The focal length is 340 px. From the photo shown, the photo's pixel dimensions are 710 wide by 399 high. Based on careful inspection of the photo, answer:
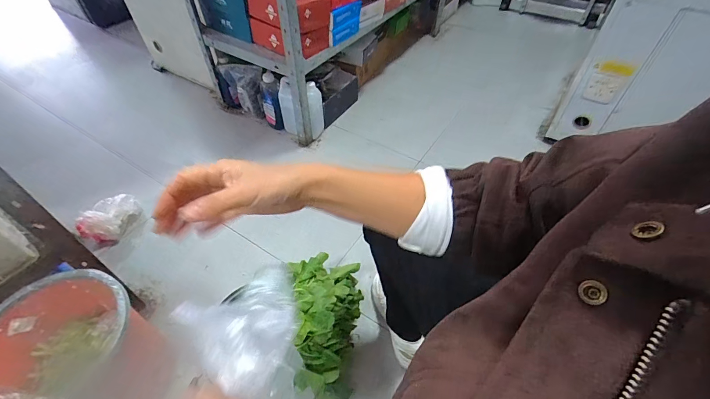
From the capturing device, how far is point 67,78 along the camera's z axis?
173.3 cm

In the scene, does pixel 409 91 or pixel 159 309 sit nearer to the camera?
pixel 159 309

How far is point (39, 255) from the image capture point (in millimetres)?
622

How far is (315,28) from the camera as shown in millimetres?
1040

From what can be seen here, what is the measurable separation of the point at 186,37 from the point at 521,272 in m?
1.528

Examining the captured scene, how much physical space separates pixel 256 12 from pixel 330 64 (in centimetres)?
39.7

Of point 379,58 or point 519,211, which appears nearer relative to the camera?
point 519,211

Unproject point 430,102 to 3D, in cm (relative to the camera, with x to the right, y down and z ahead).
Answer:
(36.8, -47.0, 163.3)

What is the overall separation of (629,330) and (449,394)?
0.110m

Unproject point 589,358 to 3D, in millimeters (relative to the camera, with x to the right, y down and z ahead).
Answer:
(99, 67, 142)

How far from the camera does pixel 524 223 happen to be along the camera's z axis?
28.0 cm

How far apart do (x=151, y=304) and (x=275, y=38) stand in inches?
33.65

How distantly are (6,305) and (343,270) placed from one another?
0.616 metres

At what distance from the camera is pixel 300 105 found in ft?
3.609

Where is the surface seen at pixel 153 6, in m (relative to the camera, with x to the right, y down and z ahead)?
(-0.803, -0.772, 1.342)

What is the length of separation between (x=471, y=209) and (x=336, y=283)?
513mm

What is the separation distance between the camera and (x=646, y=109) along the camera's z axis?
1166 millimetres

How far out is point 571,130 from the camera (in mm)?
1230

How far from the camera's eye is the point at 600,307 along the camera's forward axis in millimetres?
150

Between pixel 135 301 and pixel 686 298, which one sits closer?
pixel 686 298

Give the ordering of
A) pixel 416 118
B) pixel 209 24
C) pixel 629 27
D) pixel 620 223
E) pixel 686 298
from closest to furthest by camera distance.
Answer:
1. pixel 686 298
2. pixel 620 223
3. pixel 629 27
4. pixel 209 24
5. pixel 416 118

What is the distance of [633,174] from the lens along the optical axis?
17.4 cm

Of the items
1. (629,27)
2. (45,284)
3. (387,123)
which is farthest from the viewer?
(387,123)
